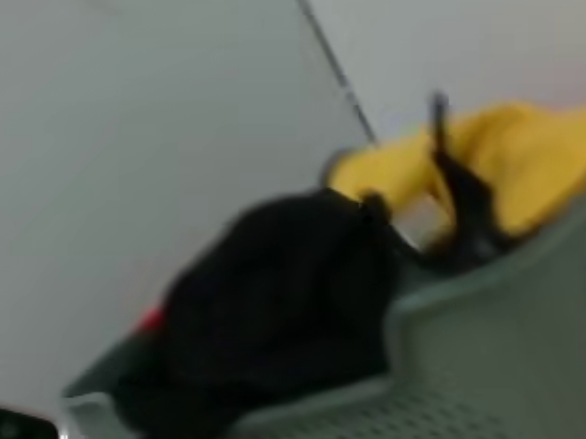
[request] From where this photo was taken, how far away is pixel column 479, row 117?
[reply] 72.2 cm
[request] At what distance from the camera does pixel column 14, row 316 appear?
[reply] 89.3 cm
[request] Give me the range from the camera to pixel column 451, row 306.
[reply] 53.5 cm
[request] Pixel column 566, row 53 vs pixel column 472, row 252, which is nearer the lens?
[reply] pixel column 472, row 252
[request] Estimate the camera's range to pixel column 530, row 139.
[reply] 65.4 cm
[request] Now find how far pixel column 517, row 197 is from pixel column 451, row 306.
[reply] 9.1 cm
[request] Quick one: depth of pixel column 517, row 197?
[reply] 59.7 cm
